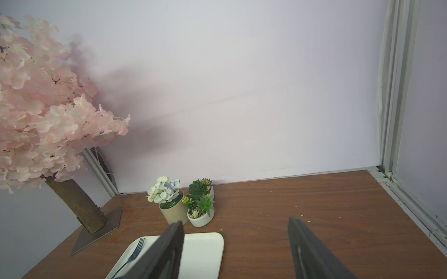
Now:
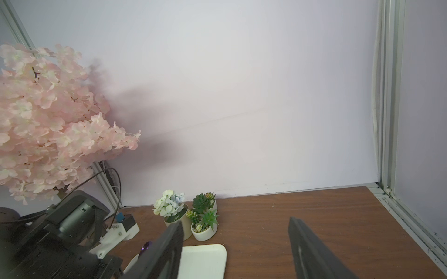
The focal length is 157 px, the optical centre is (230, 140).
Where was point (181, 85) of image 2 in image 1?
[173, 64]
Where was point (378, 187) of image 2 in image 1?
[379, 171]
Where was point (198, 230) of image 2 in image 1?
[194, 216]
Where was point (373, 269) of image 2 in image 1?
[373, 253]
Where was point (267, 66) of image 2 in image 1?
[266, 41]
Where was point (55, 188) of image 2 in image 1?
[42, 176]
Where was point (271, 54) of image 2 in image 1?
[271, 26]
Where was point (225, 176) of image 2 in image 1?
[222, 161]
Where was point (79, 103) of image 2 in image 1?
[61, 85]
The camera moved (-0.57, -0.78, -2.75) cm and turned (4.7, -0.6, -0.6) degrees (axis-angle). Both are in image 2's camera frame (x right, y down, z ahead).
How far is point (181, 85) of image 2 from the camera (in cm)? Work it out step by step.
Same point in image 1: (173, 64)
Lens distortion: small
Corrected for the turn = (173, 64) rotated by (-4.7, 0.6, 0.6) degrees = (178, 79)
Disparity in y = 79 - 85 = -6 px, too small to triangulate
Estimated depth: about 55.2 cm
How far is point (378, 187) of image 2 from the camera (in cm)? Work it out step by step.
Same point in image 1: (379, 171)
Lens distortion: small
Corrected for the turn = (379, 171) rotated by (-4.7, 0.6, 0.6) degrees = (385, 187)
Disparity in x = 385 - 378 = 7 px, too small to triangulate
Estimated depth: about 49.4 cm
